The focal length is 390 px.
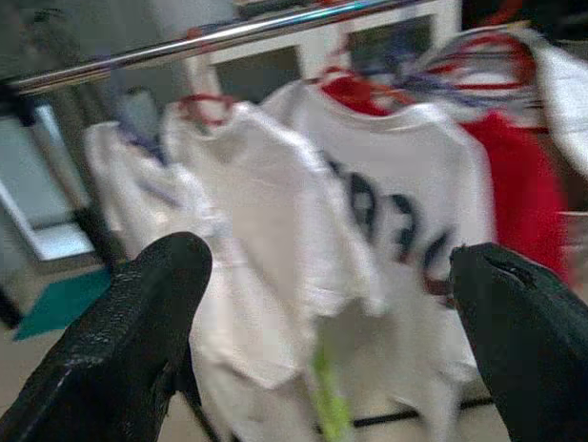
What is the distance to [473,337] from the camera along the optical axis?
0.295ft

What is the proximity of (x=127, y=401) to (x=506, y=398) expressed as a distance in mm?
71

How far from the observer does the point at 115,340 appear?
61 mm

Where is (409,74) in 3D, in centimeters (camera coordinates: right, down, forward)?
(14.9, -18.7, 49.8)

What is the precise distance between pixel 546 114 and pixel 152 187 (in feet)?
1.438

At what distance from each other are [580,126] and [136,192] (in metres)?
0.484

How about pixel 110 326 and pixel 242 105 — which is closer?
pixel 110 326

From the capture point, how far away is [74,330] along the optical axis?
63 millimetres

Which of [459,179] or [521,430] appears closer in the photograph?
[521,430]

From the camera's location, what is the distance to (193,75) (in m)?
1.008

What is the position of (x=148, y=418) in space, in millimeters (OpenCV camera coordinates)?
(-26, 35, 69)

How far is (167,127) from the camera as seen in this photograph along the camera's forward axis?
1.574ft

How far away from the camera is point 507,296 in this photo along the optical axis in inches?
3.01

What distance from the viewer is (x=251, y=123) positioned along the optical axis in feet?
1.199

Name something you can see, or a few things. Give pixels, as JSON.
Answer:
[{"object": "hangers", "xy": [207, 107]}]

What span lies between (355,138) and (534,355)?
1.261 feet

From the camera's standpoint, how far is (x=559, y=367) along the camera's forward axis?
2.49 inches

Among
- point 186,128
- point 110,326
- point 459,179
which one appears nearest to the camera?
point 110,326
